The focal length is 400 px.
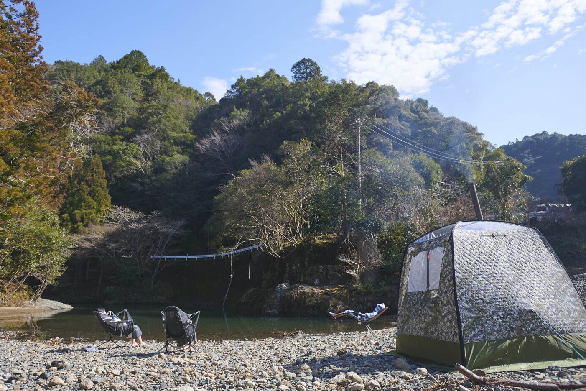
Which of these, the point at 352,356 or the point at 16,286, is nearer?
the point at 352,356

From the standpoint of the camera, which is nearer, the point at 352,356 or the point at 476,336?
the point at 476,336

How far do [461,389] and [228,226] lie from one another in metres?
18.8

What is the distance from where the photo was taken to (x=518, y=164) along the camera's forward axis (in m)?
20.3

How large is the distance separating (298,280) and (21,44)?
13.2 meters

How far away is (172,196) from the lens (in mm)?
28874

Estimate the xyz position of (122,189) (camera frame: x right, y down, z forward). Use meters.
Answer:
(-13.27, -0.49, 31.08)

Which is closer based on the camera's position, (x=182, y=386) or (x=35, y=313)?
(x=182, y=386)

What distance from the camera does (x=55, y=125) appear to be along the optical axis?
12642 millimetres

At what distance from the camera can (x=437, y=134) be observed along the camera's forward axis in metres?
25.0

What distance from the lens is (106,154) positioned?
31.9 m

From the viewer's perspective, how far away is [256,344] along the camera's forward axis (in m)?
8.61

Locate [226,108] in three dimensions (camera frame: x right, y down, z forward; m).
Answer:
(-6.11, -8.01, 36.82)

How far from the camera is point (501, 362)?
4.55m

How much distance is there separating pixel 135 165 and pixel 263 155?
461 inches

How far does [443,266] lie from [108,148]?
3223 cm

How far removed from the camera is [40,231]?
17.5 metres

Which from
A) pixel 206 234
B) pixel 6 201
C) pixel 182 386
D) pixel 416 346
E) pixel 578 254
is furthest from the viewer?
pixel 206 234

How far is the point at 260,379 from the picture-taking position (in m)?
4.46

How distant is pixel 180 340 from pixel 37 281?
24134 millimetres

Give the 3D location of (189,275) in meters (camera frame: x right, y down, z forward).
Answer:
(-7.03, 5.41, 27.23)

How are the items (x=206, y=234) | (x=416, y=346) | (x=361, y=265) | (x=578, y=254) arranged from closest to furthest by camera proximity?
(x=416, y=346), (x=361, y=265), (x=578, y=254), (x=206, y=234)

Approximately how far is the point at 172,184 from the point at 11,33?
17.8 metres
